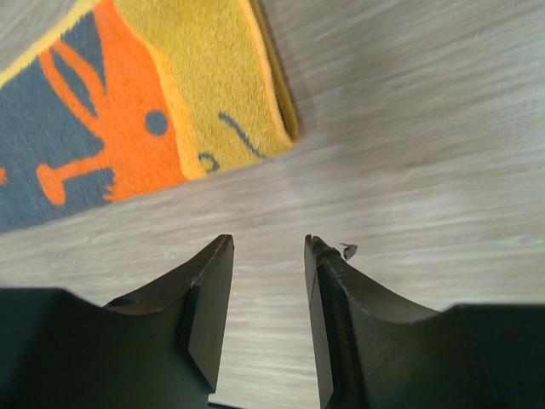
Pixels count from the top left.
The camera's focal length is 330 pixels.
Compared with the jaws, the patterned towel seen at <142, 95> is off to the left.
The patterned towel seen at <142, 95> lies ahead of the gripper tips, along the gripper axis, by 11.1 cm.
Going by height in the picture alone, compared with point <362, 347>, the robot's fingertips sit higher.
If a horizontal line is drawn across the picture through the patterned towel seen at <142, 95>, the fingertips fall below it.
